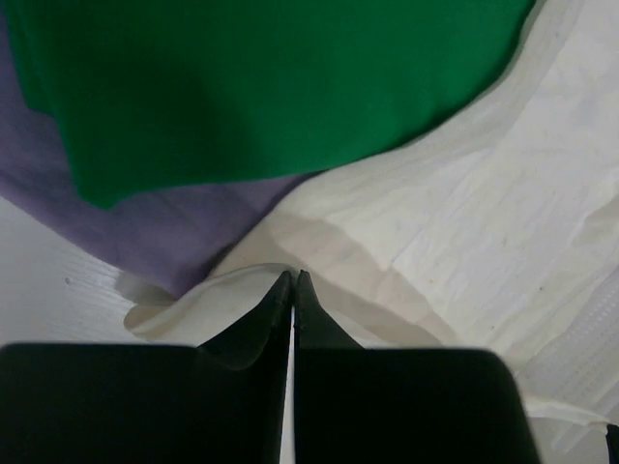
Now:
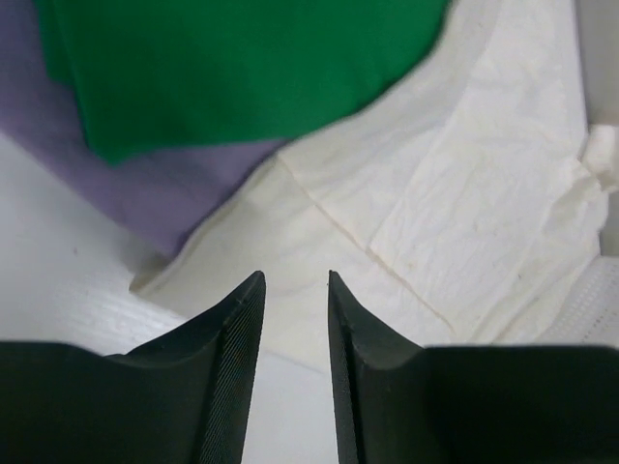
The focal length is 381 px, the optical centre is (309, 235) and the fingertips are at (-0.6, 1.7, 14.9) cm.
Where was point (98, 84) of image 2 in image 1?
[87, 123]
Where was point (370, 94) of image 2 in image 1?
[420, 123]
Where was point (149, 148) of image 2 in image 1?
[145, 189]
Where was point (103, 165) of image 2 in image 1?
[94, 209]
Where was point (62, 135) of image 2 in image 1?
[45, 177]
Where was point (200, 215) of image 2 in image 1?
[214, 249]
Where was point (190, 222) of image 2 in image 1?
[199, 258]
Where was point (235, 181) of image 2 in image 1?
[259, 211]
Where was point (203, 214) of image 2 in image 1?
[218, 247]
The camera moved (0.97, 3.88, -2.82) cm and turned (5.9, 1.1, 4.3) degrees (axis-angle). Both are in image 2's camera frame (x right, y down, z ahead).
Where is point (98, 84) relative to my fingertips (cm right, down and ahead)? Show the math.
Same point in image 1: (87, 123)
Lens distortion: small
Without the rotation = (87, 123) rotated by (-5.9, -1.1, -4.3) degrees = (76, 180)
Parallax in y = 180 − 84 = 96 px
Pixels from centre = 180 − 235 = -55 px
Depth = (focal length × move down − pixels from centre × move ahead) / parallax = (381 × 3.88 − (-55) × (-2.82)) / 96 = (1478.28 − 155.1) / 96 = 1323.18 / 96 = 13.8 cm
Right of the camera ≈ -7.8 cm
Down from the camera ≈ -5.5 cm
From the fingertips = (right, down, depth) − fingertips = (-7.8, -5.5, 13.8) − (-0.6, 1.7, 14.9) = (-7.2, -7.2, -1.1) cm
Between the fingers? no
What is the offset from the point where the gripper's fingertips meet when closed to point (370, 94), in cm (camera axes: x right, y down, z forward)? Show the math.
Same point in image 1: (420, 123)
Lens distortion: small
Without the rotation = (420, 123) rotated by (-5.9, -1.1, -4.3) degrees = (402, 158)
Parallax in y = 158 − 94 = 64 px
Pixels from centre = 158 − 235 = -77 px
Depth = (focal length × move down − pixels from centre × move ahead) / parallax = (381 × 3.88 − (-77) × (-2.82)) / 64 = (1478.28 − 217.14) / 64 = 1261.14 / 64 = 19.7 cm
Right of the camera = (x − centre x) × depth / focal length = (370 − 309) × 19.7 / 381 = 3.2 cm
Down from the camera = (y − centre y) × depth / focal length = (94 − 235) × 19.7 / 381 = -7.3 cm
From the fingertips = (right, down, depth) − fingertips = (3.2, -7.3, 19.7) − (-0.6, 1.7, 14.9) = (3.8, -9.0, 4.8) cm
Between the fingers? no
